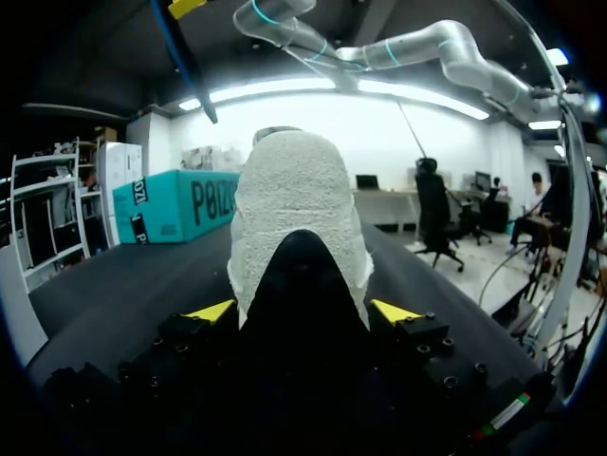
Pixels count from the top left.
Looking through the camera, the surface at 158,284 is about 0.19 m away.
In this image, the depth of the surface at 173,196 is roughly 0.35 m.
The real-world distance between the surface at 158,284 and the surface at 242,212 is approximately 0.19 m.
Comparing how far the surface at 448,268 and the surface at 389,105 are from the camera, the nearer is the surface at 448,268.
When the surface at 266,100 and the surface at 242,212 are compared by distance to the camera, the closer is the surface at 242,212.
